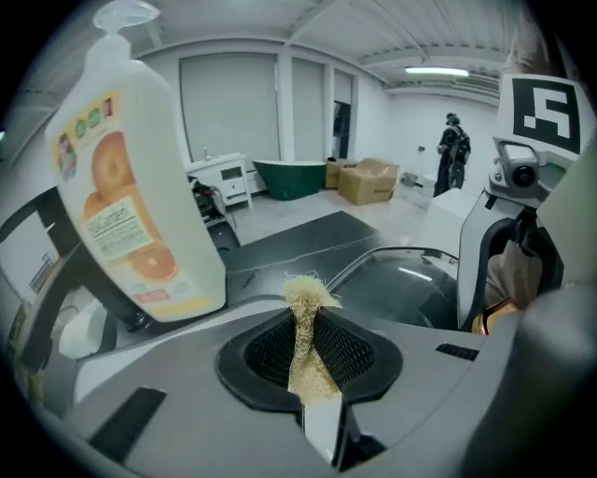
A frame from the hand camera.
[request] Would the point at (309, 189) be farther from the viewpoint than the point at (227, 262)?
[reply] Yes
[request] Looking at this photo, would you say the point at (187, 260) is nearer to the camera than the point at (242, 161)?
[reply] Yes
[request] Would you say the point at (372, 113) lies more than 2 m from where the camera is?
[reply] Yes
[request] The point at (241, 185): more than 3 m from the lens or not?
[reply] No
[request] Check: the point at (183, 241) nearer than 0.2 m to camera?
[reply] Yes
[request] How much is the distance from the point at (372, 113) to the point at (227, 262)?
[reply] 4.57 m
